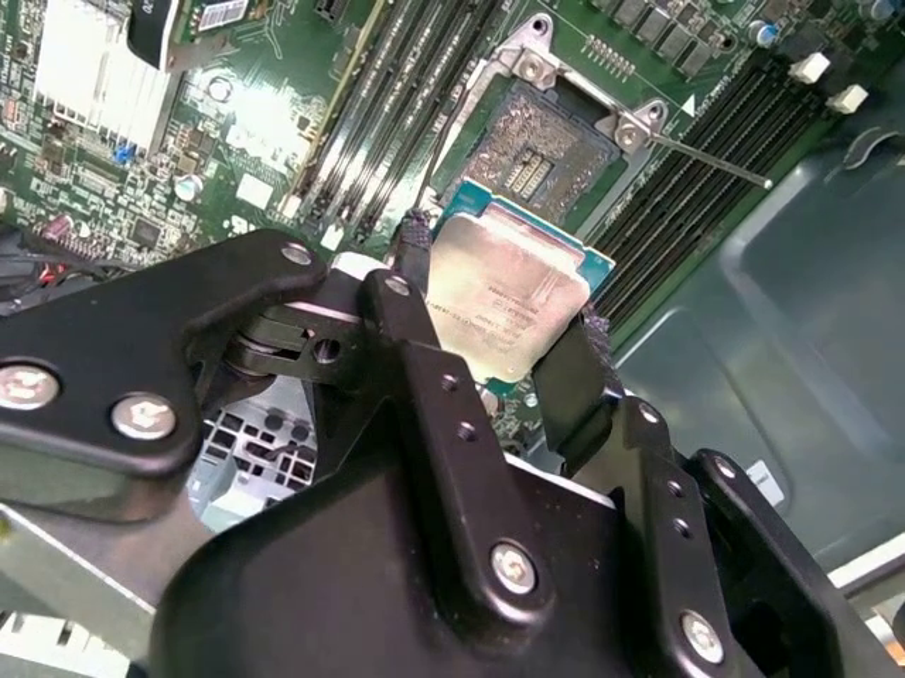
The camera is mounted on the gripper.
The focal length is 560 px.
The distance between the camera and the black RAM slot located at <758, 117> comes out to 21.6 centimeters.
